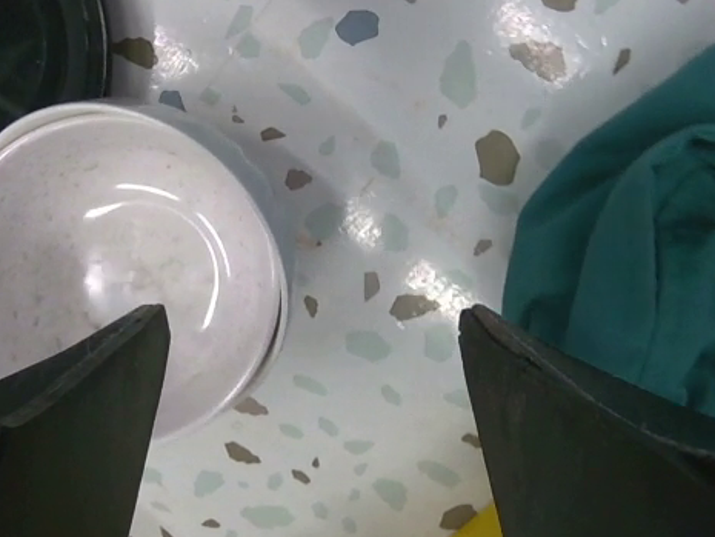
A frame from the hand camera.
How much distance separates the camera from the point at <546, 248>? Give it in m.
0.201 m.
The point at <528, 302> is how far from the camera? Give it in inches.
8.1 in.
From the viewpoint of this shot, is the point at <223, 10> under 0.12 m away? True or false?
False.
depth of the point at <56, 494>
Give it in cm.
8.5 cm.
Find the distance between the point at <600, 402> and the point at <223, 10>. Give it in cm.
19.6 cm.
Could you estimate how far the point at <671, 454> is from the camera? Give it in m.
0.065 m.
